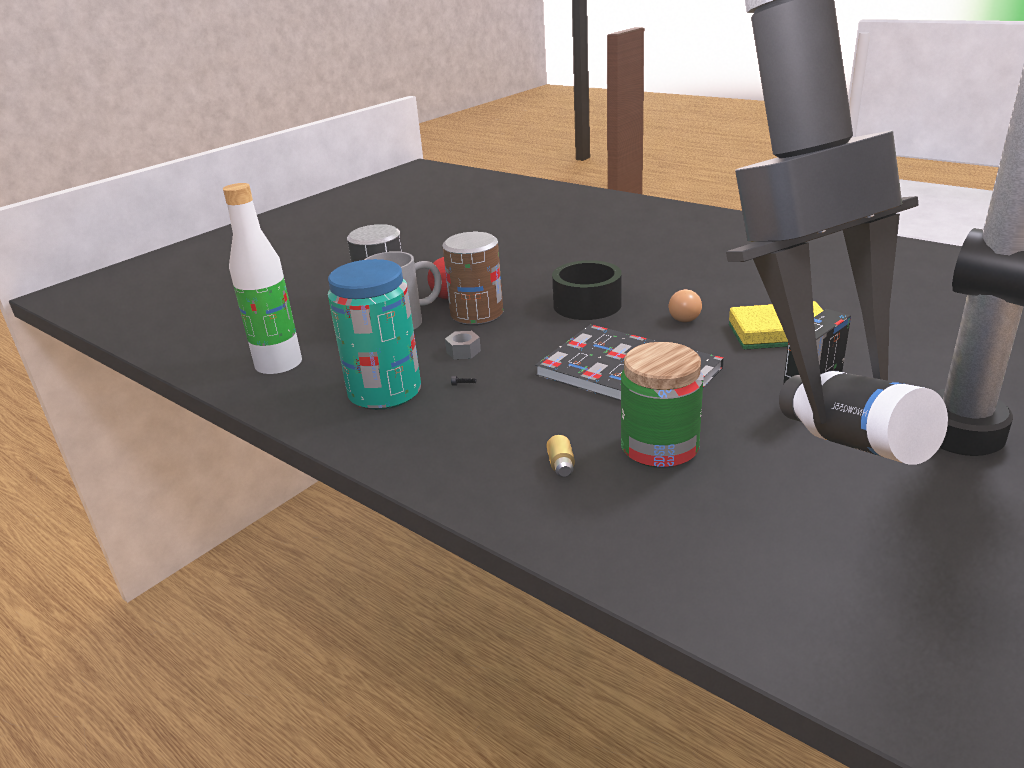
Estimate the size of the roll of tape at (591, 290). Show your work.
True size ~ 9.2 cm
Opposite edges: (553, 290), (621, 290)
Apparent size = 621 - 553 = 68 px
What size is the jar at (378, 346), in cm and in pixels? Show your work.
True size ~ 16.8 cm
Opposite edges: (361, 260), (390, 407)
Apparent size = sqrt((390 - 361)**2 + (407 - 260)**2) = 150 px
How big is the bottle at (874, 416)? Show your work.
True size ~ 10.2 cm
Opposite edges: (779, 398), (945, 431)
Apparent size = sqrt((945 - 779)**2 + (431 - 398)**2) = 169 px
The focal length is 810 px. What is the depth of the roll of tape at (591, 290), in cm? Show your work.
Distance = focal length * true size / apparent size = 810 * 9.2 / 68 = 109.6 cm
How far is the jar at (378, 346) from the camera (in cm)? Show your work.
Distance = focal length * true size / apparent size = 810 * 16.8 / 150 = 90.7 cm
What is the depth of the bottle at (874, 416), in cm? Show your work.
Distance = focal length * true size / apparent size = 810 * 10.2 / 169 = 48.9 cm
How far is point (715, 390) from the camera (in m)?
0.918
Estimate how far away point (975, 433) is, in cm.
76.6
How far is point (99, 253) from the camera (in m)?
1.389
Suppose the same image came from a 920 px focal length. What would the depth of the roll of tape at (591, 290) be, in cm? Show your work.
Distance = focal length * true size / apparent size = 920 * 9.2 / 68 = 124.5 cm
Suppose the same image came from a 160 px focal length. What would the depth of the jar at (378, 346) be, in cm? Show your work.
Distance = focal length * true size / apparent size = 160 * 16.8 / 150 = 17.9 cm
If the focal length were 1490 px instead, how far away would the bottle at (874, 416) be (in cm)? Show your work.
Distance = focal length * true size / apparent size = 1490 * 10.2 / 169 = 89.9 cm
